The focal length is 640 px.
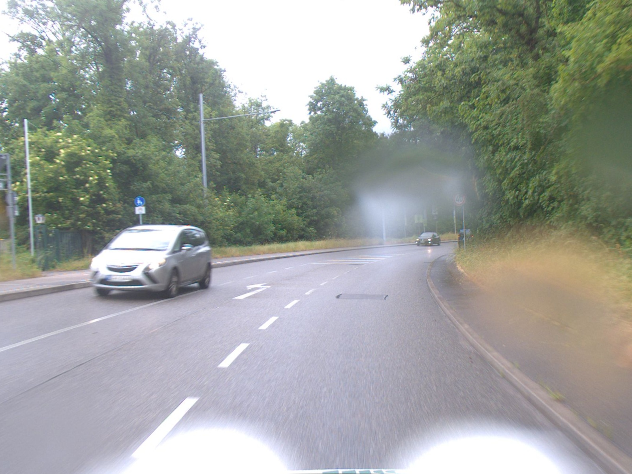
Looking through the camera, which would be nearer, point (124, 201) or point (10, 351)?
point (10, 351)

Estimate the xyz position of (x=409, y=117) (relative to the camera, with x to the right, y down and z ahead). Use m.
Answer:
(3.68, -4.45, 24.87)

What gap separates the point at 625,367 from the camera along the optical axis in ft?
21.1

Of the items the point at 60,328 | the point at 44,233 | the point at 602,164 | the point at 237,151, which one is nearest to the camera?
the point at 60,328

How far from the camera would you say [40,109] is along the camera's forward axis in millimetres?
43397

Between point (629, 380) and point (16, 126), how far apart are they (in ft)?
159

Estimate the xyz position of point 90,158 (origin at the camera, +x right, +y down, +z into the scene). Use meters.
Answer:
(-10.37, -3.44, 29.78)

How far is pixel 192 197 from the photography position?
38.7m

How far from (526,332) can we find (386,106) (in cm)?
1485

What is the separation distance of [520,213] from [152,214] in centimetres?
1935

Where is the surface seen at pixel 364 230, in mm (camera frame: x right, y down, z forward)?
(6090, -744, 79818)

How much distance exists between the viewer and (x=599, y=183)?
11483 millimetres

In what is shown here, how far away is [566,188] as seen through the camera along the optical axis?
13.3 metres

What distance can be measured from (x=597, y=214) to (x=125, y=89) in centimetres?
3210

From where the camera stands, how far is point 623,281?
7.43 meters

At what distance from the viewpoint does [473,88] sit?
21455 mm

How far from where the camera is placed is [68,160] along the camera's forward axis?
94.9 ft

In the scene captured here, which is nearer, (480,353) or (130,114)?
(480,353)

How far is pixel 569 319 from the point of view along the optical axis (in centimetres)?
932

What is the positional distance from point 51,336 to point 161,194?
27.1m

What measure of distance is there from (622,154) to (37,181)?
25.2 metres

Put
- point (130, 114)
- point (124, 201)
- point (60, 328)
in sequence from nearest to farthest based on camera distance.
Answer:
1. point (60, 328)
2. point (124, 201)
3. point (130, 114)

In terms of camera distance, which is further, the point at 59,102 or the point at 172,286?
the point at 59,102
